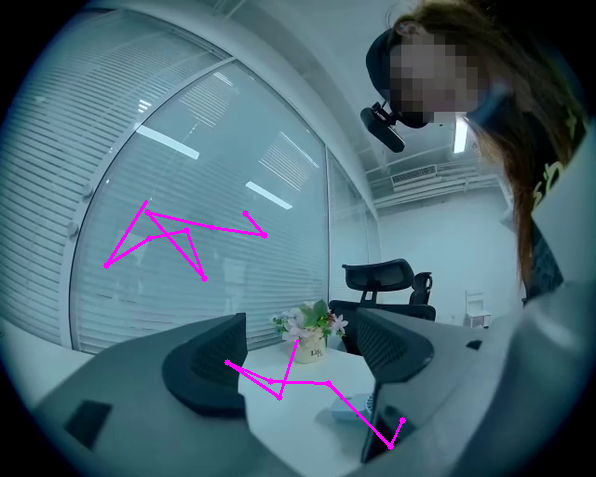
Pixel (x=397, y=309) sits 17.9 inches from the camera.
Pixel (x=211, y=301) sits 14.5 inches from the camera.
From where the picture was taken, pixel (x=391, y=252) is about 101.1 inches away.
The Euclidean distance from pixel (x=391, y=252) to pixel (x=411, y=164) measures 75.4 inches.
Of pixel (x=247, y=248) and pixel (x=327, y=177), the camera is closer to pixel (x=247, y=248).
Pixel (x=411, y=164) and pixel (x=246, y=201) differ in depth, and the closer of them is pixel (x=246, y=201).
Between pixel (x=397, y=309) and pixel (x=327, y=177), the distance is 41.5 inches.
